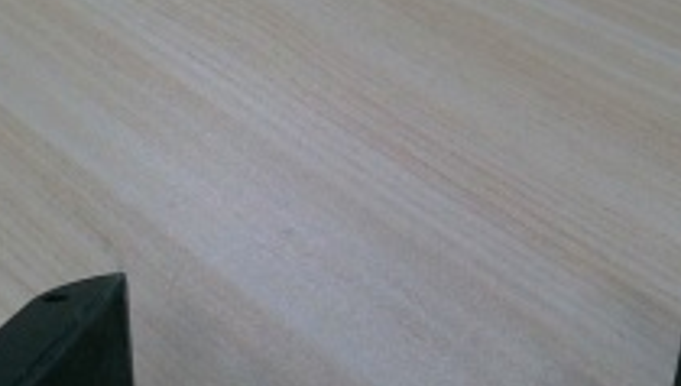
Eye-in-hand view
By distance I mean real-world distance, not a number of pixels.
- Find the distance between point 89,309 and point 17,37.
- 102 millimetres
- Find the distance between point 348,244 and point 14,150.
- 69 millimetres
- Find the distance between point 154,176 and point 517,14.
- 87 millimetres
